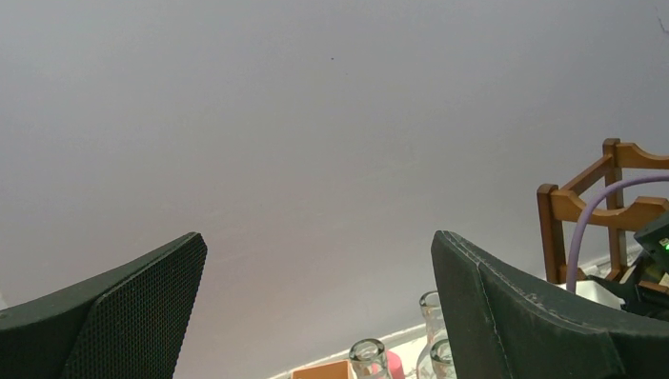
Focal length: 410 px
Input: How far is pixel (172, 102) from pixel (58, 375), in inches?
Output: ~22 inches
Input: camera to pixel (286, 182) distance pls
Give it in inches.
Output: ~25 inches
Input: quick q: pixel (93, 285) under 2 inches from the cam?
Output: Nope
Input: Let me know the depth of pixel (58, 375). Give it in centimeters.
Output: ~7 centimeters
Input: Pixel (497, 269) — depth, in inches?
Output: ~4 inches
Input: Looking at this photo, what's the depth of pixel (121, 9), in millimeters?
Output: ~542 millimeters
